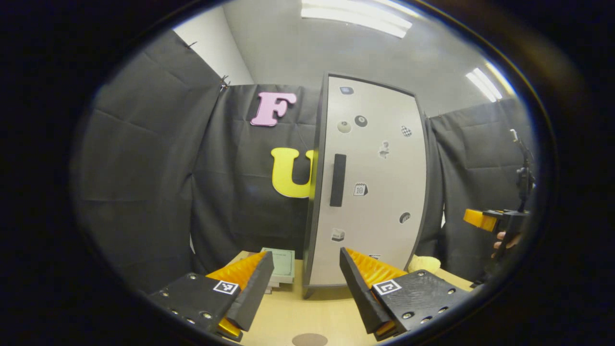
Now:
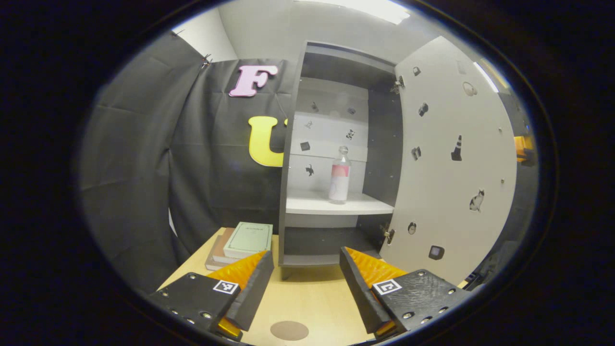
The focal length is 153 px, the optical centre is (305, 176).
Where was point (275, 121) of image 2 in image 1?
[296, 153]
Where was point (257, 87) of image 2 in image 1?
[277, 116]
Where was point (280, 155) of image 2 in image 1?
[304, 186]
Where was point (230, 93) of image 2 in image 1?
[252, 121]
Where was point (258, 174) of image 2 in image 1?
[282, 204]
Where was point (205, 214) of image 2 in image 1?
[227, 237]
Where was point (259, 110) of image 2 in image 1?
[280, 141]
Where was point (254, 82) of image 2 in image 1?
[275, 111]
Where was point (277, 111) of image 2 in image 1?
[299, 142]
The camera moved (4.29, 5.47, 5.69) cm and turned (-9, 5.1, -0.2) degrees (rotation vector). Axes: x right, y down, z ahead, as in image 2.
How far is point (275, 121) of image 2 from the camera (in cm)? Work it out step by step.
Same point in image 1: (296, 153)
Lens distortion: too large to triangulate
Depth by eye ≈ 80.9 cm
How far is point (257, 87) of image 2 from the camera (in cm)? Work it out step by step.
Same point in image 1: (277, 116)
Lens distortion: too large to triangulate
Depth by eye ≈ 79.8 cm
